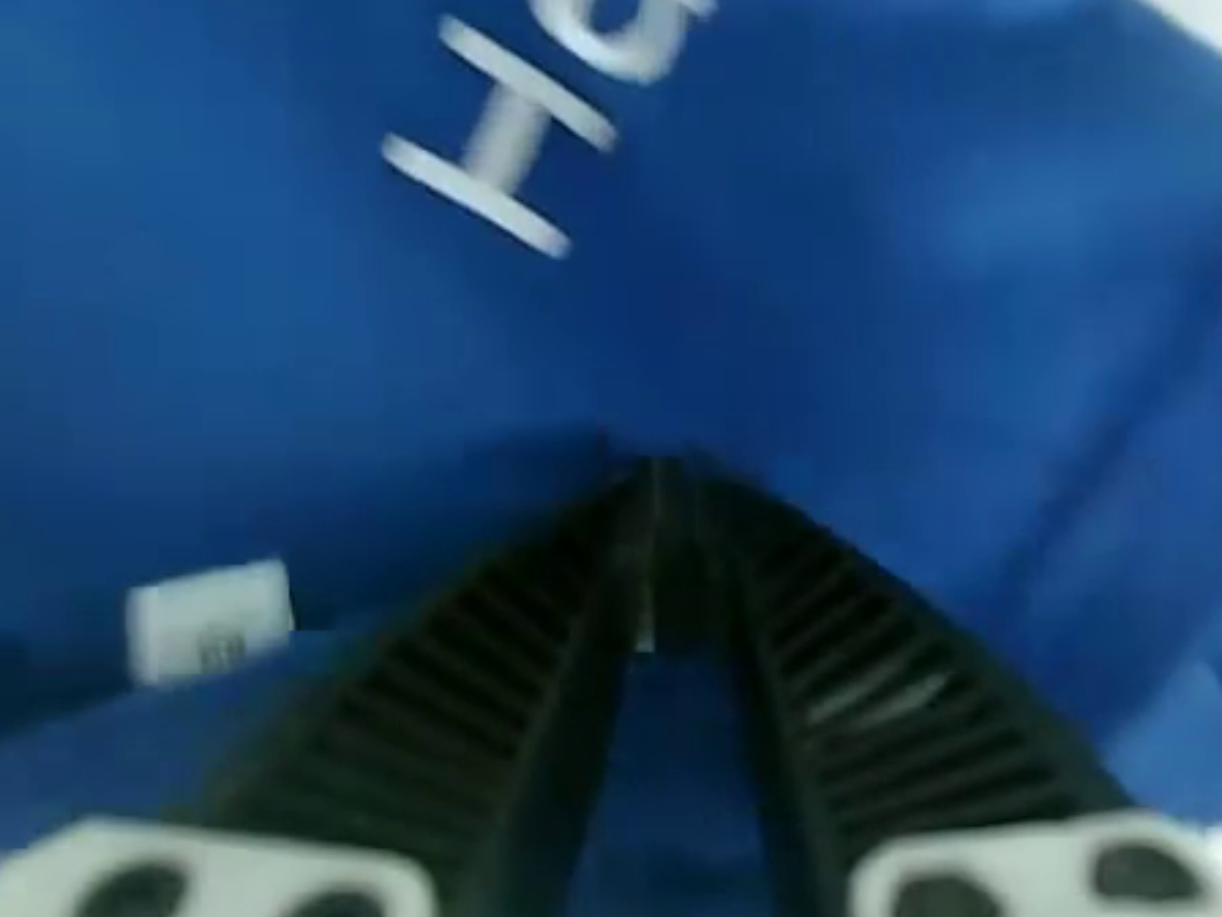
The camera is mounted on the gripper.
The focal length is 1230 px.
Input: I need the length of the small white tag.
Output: 1.9cm
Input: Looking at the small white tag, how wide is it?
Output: 1.1cm
